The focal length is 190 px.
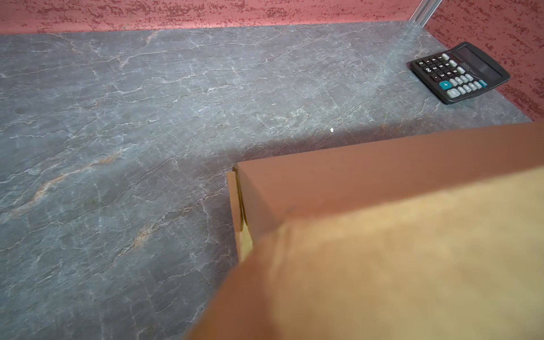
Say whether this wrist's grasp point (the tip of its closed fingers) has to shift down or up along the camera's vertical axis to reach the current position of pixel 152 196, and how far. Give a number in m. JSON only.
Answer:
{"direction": "up", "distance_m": 0.022}

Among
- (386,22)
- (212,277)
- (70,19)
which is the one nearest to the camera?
(212,277)

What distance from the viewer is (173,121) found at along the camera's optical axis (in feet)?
0.850

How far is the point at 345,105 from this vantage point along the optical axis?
32.9 centimetres

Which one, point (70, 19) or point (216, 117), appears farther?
point (70, 19)

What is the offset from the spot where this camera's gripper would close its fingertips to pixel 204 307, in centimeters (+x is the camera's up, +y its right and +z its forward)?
(-6.4, -5.7, 7.6)

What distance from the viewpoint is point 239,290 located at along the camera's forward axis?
75mm

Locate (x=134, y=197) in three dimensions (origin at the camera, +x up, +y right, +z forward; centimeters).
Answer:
(-2.9, -14.6, 20.6)

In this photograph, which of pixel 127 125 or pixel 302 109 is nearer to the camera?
pixel 127 125

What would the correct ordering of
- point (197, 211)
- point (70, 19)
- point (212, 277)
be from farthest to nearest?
point (70, 19), point (197, 211), point (212, 277)

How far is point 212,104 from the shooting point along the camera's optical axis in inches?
11.19

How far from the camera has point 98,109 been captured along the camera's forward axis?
251 mm

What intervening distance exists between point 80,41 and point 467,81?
2.312ft

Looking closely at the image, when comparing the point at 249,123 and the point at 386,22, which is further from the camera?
the point at 386,22

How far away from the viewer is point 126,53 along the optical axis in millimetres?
308

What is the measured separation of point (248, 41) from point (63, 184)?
1.143 ft

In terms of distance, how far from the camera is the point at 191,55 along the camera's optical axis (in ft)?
1.079

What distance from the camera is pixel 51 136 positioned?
22.4cm

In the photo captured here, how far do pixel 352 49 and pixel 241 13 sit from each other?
25.0 cm

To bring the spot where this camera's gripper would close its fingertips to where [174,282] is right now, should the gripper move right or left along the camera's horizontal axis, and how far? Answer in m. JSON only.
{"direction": "left", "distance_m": 0.086}

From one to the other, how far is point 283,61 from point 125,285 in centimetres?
37.6

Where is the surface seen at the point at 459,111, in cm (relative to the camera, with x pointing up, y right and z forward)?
(10.4, 36.9, 37.0)

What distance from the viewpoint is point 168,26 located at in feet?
1.237

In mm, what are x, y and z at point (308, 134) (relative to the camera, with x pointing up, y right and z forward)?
(47, 57, 285)

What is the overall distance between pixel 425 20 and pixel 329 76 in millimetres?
475

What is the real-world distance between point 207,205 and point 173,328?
0.336 ft

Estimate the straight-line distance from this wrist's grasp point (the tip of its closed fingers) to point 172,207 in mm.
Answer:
154
